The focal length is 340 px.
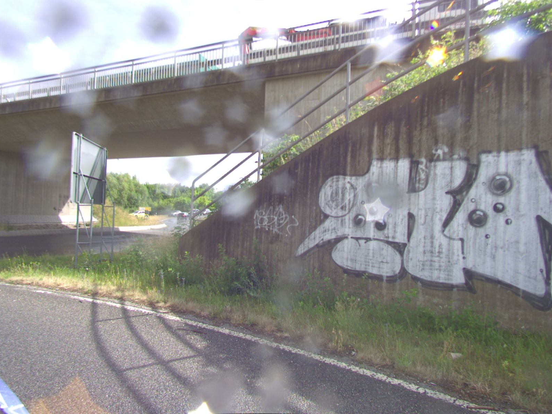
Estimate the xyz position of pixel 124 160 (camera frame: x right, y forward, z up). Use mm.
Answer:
(-11876, 26531, 3574)

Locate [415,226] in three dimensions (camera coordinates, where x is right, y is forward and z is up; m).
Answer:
(2.10, 5.30, -0.28)

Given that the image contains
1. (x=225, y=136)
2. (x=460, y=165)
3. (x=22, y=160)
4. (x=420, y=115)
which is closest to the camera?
(x=460, y=165)

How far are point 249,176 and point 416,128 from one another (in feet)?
13.9

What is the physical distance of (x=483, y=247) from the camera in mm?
4725

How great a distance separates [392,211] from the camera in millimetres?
5548

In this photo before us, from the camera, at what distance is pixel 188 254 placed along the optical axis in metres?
6.51

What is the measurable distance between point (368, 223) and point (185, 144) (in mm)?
15802

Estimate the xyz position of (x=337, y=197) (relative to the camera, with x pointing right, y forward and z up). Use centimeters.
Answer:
(107, 608, 16)

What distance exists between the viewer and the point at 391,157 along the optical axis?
18.3 ft

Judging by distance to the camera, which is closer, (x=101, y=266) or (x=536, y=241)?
(x=536, y=241)

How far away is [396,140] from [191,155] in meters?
19.9

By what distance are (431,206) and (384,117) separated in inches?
62.2

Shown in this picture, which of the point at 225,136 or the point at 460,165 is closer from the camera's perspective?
the point at 460,165

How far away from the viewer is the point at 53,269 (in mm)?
8505

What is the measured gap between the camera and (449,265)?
502 centimetres

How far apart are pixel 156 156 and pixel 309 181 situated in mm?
20399

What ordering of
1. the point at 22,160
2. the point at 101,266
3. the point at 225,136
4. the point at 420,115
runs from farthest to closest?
the point at 22,160, the point at 225,136, the point at 101,266, the point at 420,115

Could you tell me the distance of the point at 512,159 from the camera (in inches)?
181

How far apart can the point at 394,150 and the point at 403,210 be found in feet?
3.11

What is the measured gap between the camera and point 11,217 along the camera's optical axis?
76.1 feet

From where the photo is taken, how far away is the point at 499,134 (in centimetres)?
468

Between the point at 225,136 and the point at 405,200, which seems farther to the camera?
the point at 225,136
